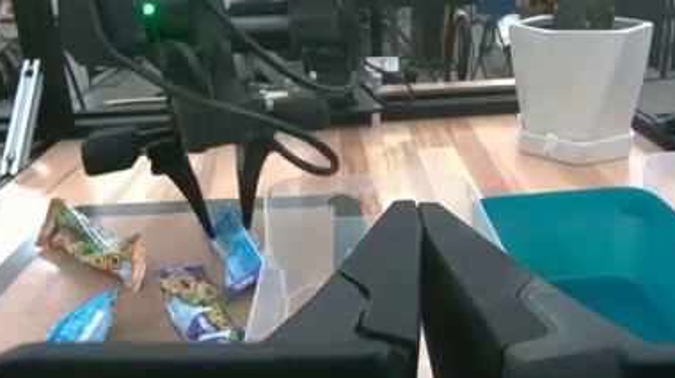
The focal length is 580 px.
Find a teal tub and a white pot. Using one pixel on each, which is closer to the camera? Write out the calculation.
Teal tub: at (604, 242), depth ≈ 40.6 cm
White pot: at (578, 66), depth ≈ 58.8 cm
Compare the depths: 40.6 < 58.8
Closer: teal tub
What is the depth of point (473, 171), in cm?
60.5
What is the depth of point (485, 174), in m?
0.59
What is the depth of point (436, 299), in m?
0.09
